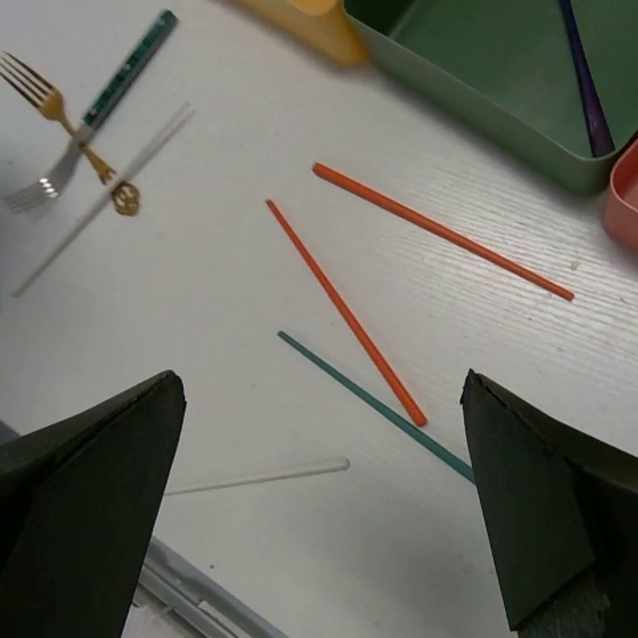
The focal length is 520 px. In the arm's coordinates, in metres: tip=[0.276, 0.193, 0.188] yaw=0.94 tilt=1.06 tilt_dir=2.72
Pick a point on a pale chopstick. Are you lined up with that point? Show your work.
Pale chopstick: at (258, 475)
Spot straight below the gripper: (439, 392)
Offset right in the picture ≈ -0.125 m
Offset up in the picture ≈ -0.056 m
Picture right, in the arm's axes = (cos(yaw), sin(yaw)) = (cos(0.94), sin(0.94)) = (0.590, 0.808)
Picture up, in the arm's axes = (-sin(yaw), cos(yaw)) = (-0.808, 0.590)
Move = offset right · picture right + offset up · picture up = -0.125 · (0.590, 0.808) + (-0.056) · (-0.808, 0.590) = (-0.029, -0.134) m
Goal = tip + move = (0.276, 0.193) + (-0.029, -0.134) = (0.247, 0.059) m
Distance to move = √((-0.029)² + (-0.134)²) = 0.137 m
Lined up (within 0.02 m)? 0.137 ≥ 0.02, so no
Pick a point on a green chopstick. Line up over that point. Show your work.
Green chopstick: at (374, 403)
Spot straight below the gripper: (439, 392)
Offset right in the picture ≈ -0.041 m
Offset up in the picture ≈ -0.006 m
Picture right, in the arm's axes = (cos(yaw), sin(yaw)) = (cos(0.94), sin(0.94)) = (0.590, 0.808)
Picture up, in the arm's axes = (-sin(yaw), cos(yaw)) = (-0.808, 0.590)
Move = offset right · picture right + offset up · picture up = -0.041 · (0.590, 0.808) + (-0.006) · (-0.808, 0.590) = (-0.019, -0.037) m
Goal = tip + move = (0.276, 0.193) + (-0.019, -0.037) = (0.257, 0.156) m
Distance to move = √((-0.019)² + (-0.037)²) = 0.042 m
Lined up before moving (within 0.02 m)? 0.042 ≥ 0.02, so no
